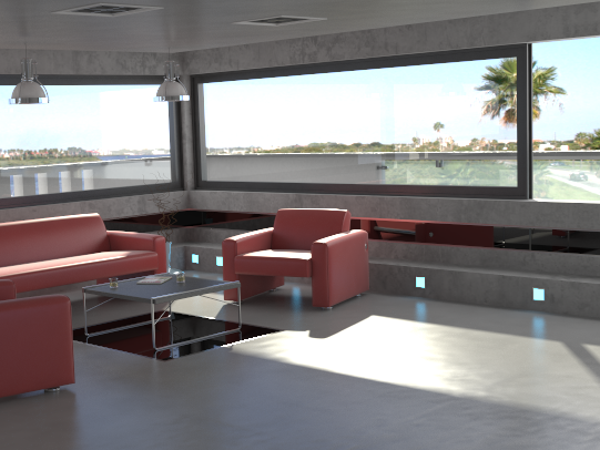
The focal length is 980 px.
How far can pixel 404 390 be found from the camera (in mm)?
6663

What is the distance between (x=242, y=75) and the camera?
12107 mm

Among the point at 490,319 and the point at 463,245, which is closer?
the point at 490,319

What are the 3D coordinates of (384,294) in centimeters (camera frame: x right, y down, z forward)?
(86, 72, 1029)

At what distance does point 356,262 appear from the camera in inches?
392

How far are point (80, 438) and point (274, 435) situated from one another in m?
1.15

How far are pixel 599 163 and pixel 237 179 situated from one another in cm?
426

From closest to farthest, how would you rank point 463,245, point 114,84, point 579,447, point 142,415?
point 579,447 < point 142,415 < point 463,245 < point 114,84

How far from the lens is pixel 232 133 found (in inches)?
488

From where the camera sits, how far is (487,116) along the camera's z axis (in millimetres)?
10064

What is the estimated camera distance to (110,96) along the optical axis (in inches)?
469

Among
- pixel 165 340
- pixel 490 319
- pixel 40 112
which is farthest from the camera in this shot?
pixel 40 112

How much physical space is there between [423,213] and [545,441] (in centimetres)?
501

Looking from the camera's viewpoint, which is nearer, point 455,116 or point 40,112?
point 455,116

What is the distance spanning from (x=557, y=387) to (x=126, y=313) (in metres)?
4.44

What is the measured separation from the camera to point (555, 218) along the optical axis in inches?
374

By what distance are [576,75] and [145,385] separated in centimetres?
2065

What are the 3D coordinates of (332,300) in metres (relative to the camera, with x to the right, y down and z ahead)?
(0.30, 0.72, 9.46)

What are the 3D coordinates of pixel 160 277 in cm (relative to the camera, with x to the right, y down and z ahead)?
(-128, 48, 894)

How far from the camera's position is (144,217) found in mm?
12213

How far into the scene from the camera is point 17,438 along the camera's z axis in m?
5.72

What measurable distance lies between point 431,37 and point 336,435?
18.1 ft

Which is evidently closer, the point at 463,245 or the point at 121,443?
the point at 121,443
